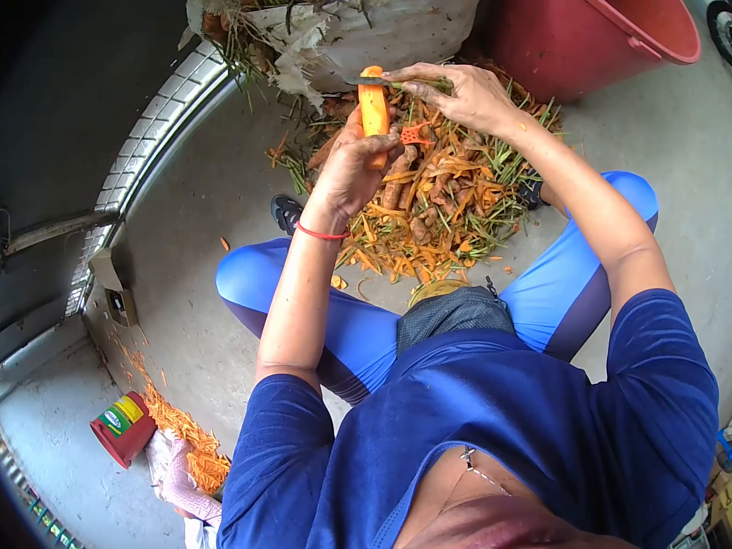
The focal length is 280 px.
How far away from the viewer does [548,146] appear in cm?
23.0

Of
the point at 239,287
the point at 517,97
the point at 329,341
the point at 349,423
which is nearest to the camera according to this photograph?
the point at 349,423

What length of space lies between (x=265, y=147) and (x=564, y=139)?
3.102 feet

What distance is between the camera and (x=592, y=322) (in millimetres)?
329

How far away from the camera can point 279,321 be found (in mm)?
317

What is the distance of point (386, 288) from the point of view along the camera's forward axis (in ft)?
2.869

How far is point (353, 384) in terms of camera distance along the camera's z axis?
422 mm

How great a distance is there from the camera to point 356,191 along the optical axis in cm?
29.9

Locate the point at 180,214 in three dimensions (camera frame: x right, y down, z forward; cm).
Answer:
(-77.5, -24.5, 96.6)

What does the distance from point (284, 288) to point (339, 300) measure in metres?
0.140

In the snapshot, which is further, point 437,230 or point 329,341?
point 437,230

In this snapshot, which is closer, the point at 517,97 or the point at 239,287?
the point at 239,287

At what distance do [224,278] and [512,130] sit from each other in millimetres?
408

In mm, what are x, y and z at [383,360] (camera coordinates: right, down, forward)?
(26, 139, 440)

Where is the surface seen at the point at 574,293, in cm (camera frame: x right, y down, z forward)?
(29.6, 2.7, 32.1)

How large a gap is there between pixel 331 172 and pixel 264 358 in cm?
22.9

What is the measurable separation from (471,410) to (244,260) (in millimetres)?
325

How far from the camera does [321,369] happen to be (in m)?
0.435

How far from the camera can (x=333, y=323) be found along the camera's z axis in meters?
0.427

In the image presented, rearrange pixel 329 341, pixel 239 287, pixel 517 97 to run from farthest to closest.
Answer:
pixel 517 97, pixel 329 341, pixel 239 287

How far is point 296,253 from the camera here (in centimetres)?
31.3

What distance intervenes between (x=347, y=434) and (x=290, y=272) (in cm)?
18.7

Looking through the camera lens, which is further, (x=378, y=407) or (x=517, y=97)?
(x=517, y=97)
